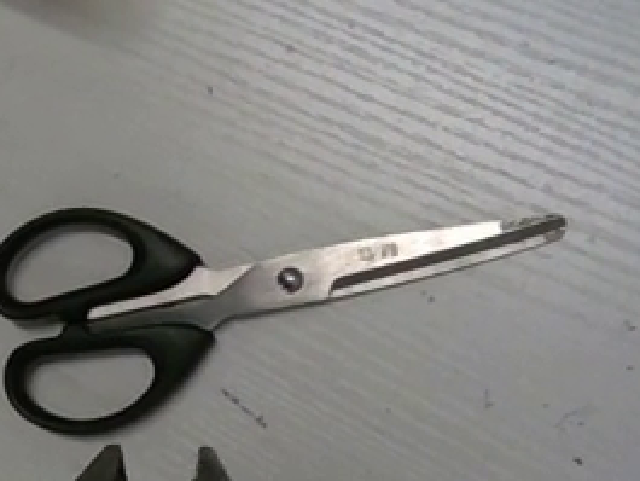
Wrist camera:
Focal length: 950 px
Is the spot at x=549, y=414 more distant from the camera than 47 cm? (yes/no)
no
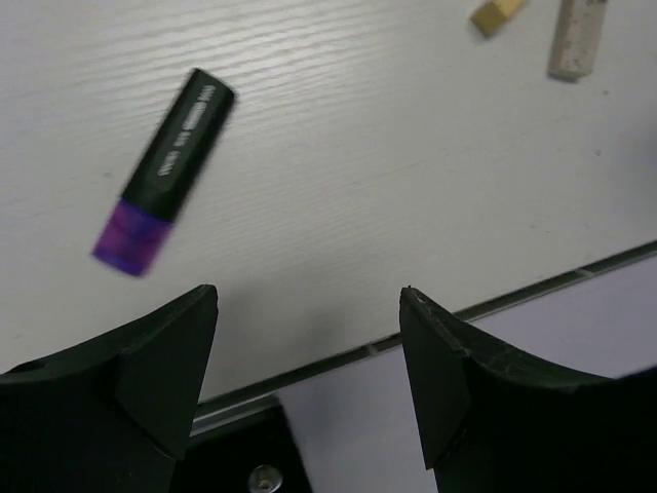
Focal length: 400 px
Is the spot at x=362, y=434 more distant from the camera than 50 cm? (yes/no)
no
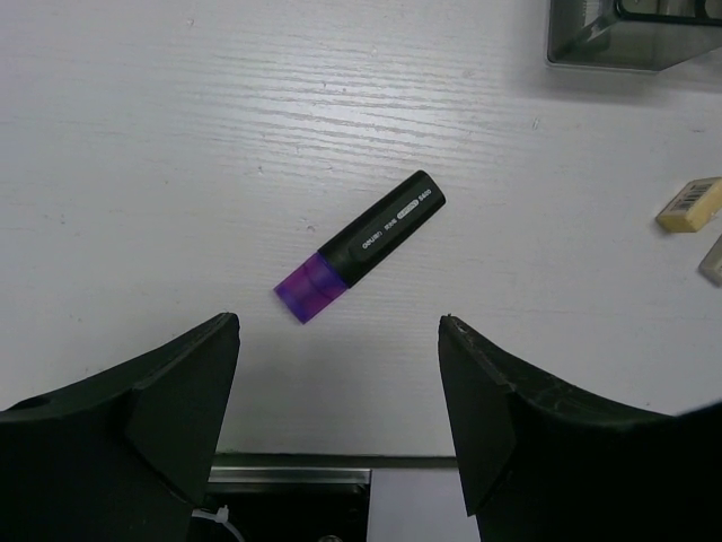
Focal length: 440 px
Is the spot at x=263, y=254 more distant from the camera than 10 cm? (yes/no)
yes
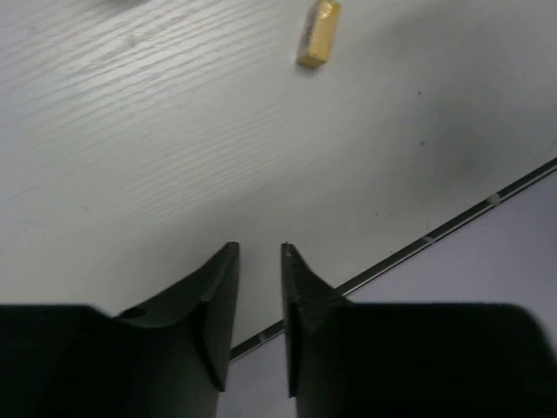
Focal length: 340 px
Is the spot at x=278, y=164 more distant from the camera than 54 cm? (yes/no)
no
